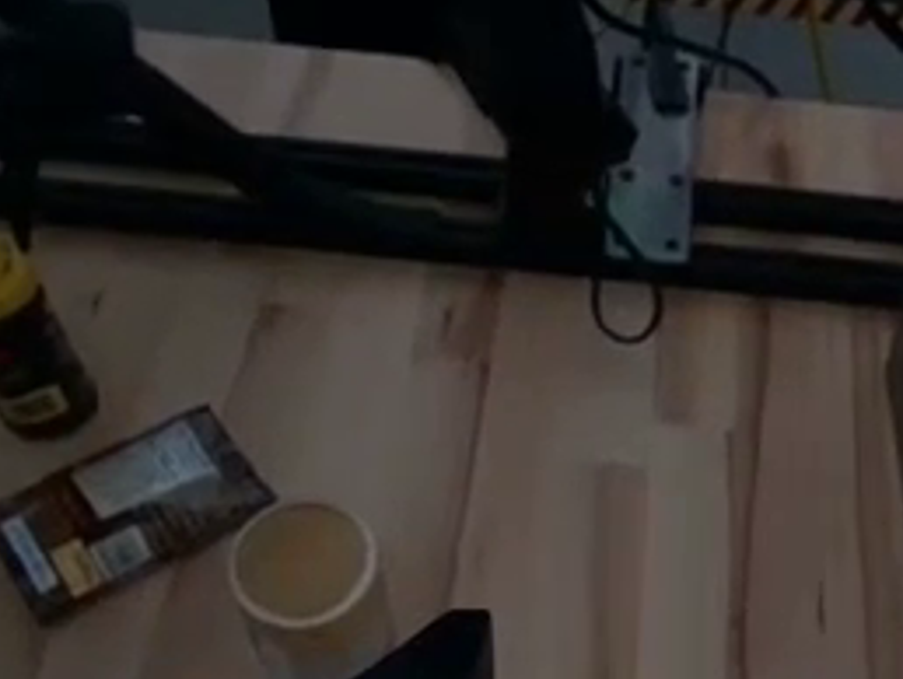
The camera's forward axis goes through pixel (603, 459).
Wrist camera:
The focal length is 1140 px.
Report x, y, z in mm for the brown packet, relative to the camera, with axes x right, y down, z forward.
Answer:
(-238, 24, 564)
